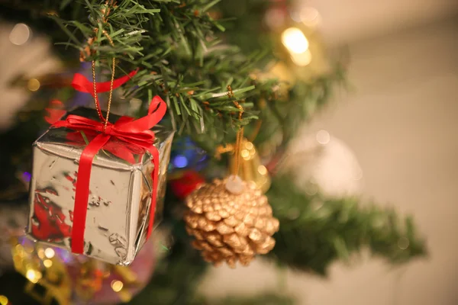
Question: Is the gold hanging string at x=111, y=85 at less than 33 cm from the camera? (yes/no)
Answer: Yes

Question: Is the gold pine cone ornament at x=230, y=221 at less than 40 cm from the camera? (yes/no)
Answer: Yes

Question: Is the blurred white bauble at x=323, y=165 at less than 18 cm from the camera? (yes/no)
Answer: No

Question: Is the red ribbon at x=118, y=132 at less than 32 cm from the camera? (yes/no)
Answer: Yes

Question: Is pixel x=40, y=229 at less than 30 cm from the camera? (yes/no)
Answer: Yes

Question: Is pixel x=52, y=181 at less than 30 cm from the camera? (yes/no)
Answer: Yes

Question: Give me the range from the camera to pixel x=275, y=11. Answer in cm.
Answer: 39.5 cm

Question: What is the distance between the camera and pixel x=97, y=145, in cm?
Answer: 22.8 cm

